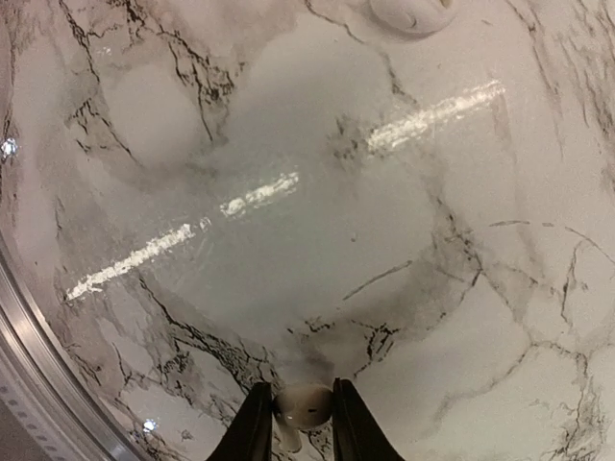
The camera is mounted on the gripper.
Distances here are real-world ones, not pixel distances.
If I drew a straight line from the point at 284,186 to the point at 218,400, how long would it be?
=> 3 inches.
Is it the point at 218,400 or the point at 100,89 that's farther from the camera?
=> The point at 218,400.
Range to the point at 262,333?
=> 4 inches.
